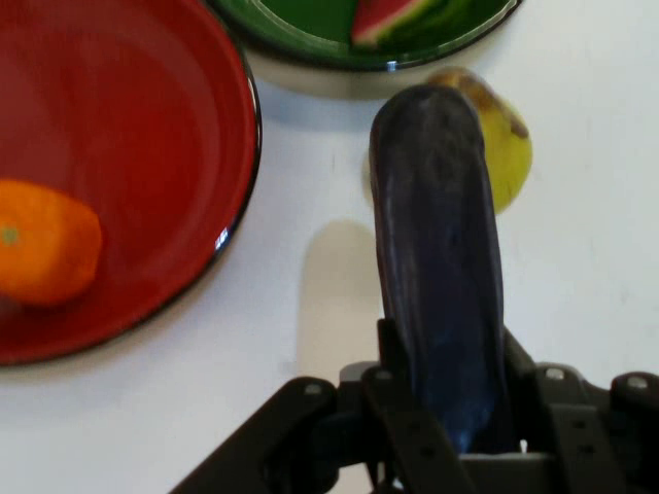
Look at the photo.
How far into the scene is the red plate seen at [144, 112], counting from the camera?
14.2 inches
